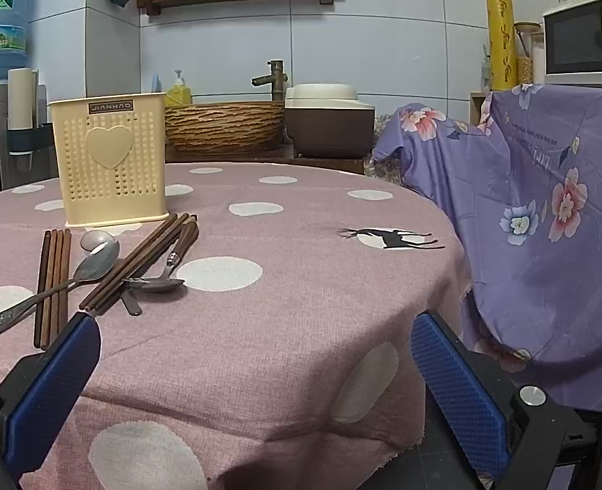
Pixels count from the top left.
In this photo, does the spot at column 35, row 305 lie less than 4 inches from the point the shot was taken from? No
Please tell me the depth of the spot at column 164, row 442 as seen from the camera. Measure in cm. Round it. ~17 centimeters
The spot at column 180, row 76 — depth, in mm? ~1265 millimeters
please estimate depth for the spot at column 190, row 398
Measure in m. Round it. ~0.18 meters
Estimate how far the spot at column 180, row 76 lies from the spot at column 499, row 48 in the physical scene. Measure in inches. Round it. ~45 inches
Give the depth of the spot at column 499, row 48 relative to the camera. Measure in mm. ~1056 millimeters
